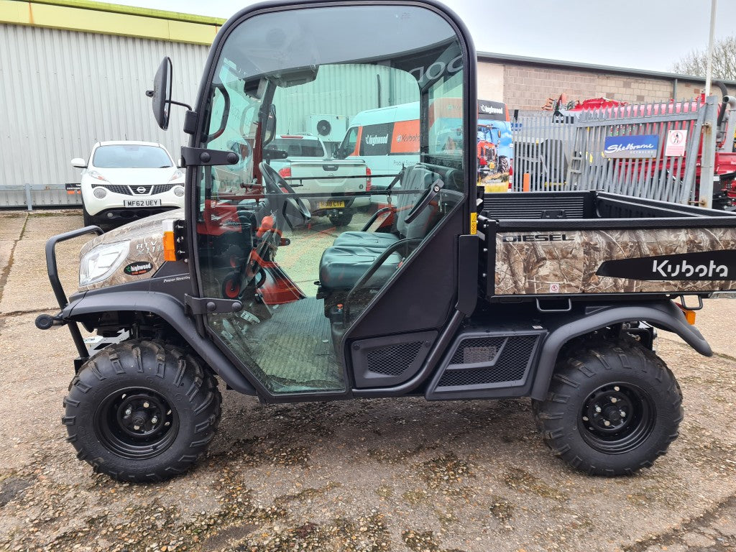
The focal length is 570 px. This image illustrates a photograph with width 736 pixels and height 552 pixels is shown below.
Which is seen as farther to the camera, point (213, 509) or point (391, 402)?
point (391, 402)

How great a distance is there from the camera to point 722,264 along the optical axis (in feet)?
8.30

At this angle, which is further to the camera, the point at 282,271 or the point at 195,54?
the point at 195,54

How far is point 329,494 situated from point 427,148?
1.67 metres

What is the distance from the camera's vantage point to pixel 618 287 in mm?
2555

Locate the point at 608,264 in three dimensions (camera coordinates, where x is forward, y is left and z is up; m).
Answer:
(2.53, -1.07, 0.05)

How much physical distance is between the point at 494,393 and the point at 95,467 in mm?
1917

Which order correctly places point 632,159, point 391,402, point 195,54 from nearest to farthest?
point 391,402
point 632,159
point 195,54

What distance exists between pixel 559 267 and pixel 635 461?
105cm

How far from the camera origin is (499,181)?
10570mm

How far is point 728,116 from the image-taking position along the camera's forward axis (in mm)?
8625

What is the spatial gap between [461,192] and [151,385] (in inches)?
65.3

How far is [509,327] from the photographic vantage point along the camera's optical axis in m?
2.73

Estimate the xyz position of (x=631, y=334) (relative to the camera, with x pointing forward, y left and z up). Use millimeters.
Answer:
(3041, -1410, -314)

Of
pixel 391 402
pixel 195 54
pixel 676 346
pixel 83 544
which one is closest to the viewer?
pixel 83 544

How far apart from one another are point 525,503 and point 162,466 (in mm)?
1696

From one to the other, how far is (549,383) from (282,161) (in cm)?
160

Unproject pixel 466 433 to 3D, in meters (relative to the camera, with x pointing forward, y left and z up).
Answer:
(3.24, -0.56, -0.89)

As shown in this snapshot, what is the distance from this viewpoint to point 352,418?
3.38 m

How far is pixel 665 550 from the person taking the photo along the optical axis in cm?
227

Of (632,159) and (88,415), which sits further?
(632,159)

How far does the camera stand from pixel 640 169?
952 cm

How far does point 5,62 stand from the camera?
12031mm
